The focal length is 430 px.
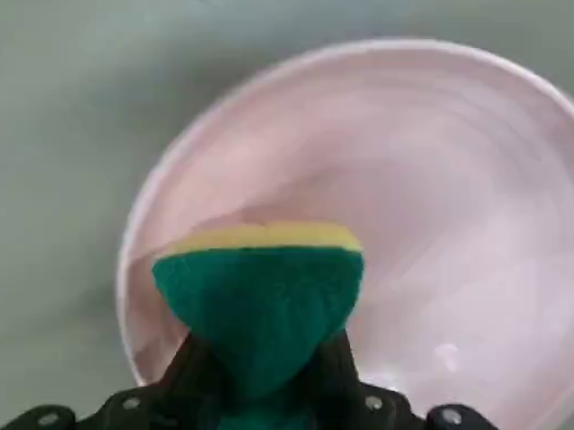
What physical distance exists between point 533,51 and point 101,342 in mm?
212

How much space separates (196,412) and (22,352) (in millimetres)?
129

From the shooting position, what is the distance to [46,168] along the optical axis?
0.165m

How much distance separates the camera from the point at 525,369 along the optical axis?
190 millimetres

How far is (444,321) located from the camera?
191mm

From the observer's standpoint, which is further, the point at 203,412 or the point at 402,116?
the point at 402,116

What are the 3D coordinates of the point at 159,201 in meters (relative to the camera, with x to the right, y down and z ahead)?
(-0.044, -0.005, 0.151)

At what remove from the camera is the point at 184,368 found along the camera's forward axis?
0.380 ft

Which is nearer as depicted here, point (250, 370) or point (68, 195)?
point (250, 370)

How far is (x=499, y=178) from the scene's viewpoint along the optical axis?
16.9cm

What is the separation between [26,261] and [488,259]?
192 mm

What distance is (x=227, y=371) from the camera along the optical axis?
0.416ft

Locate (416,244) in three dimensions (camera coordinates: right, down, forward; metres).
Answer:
(0.054, 0.012, 0.179)

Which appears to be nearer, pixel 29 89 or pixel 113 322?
pixel 29 89

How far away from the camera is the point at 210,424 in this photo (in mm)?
111

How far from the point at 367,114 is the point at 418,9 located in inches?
1.60

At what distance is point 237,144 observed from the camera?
0.511ft
